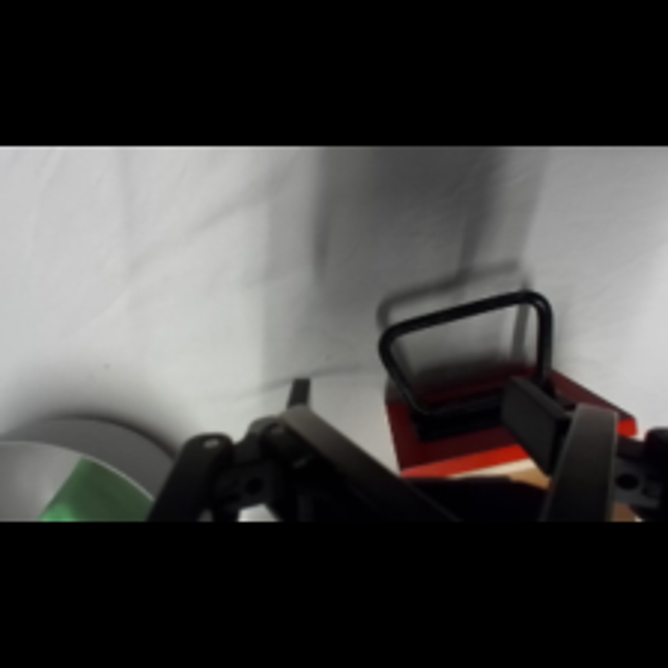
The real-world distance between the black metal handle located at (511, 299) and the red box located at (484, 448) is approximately 8.9 cm.
